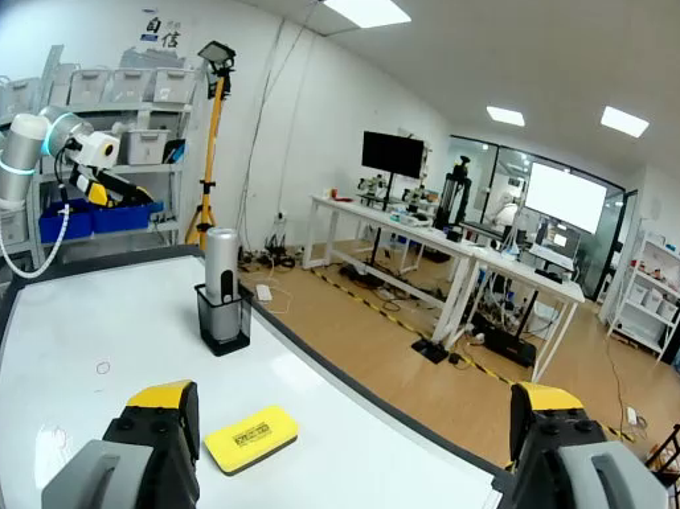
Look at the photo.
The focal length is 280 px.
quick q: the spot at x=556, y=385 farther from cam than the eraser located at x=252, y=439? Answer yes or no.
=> Yes.
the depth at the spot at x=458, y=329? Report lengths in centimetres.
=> 207.1
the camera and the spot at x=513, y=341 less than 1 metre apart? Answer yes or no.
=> No.
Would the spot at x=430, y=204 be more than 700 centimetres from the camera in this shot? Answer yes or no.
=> No.
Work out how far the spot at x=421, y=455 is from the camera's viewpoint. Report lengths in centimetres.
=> 27.8
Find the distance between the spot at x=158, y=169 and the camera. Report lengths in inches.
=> 59.2
